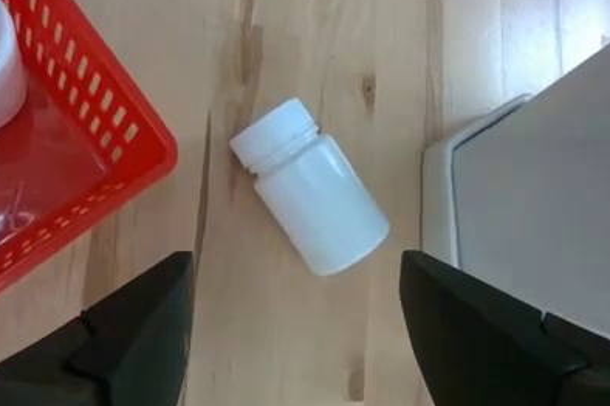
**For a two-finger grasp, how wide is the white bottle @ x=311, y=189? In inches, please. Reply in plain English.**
To fit around the white bottle @ x=311, y=189, the fingers should spread 1.5 in.

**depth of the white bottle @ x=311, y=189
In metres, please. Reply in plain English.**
Relative to the camera, the white bottle @ x=311, y=189 sits at a depth of 0.203 m.

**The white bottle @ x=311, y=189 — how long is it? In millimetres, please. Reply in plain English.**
The longest measurement of the white bottle @ x=311, y=189 is around 69 mm.

